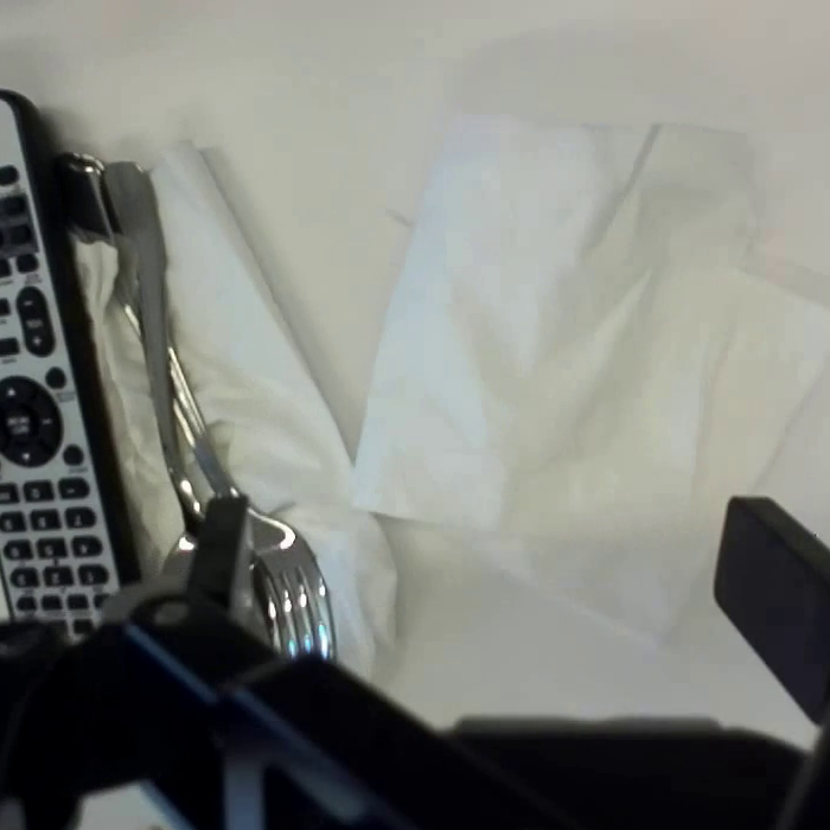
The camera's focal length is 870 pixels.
> What's the actual width across the white paper towel at pixel 598,365, in centimetres?
10.7 centimetres
